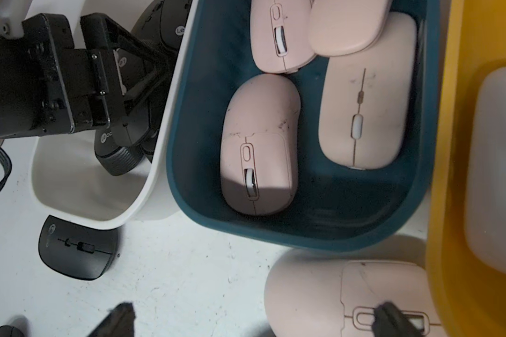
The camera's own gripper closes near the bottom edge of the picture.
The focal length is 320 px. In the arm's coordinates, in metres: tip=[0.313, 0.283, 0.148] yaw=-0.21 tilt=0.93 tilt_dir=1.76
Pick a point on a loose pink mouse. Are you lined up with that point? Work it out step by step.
Loose pink mouse: at (324, 308)
Spot straight below the gripper: (336, 296)
Error right in the picture ≈ -0.007 m
Error up in the picture ≈ -0.007 m
Picture right, in the arm's axes = (cos(yaw), sin(yaw)) = (cos(-0.21), sin(-0.21)) = (0.978, -0.208)
Picture up, in the arm's axes = (-sin(yaw), cos(yaw)) = (0.208, 0.978)
Move = error right * picture right + error up * picture up = -0.007 * (0.978, -0.208) + (-0.007) * (0.208, 0.978) = (-0.008, -0.005) m
New position = tip + move = (0.313, 0.283) + (-0.008, -0.005) = (0.305, 0.278) m
Length of the move = sqrt((-0.008)^2 + (-0.005)^2) = 0.009 m
Lined up (within 0.02 m)? 0.009 < 0.02, so yes
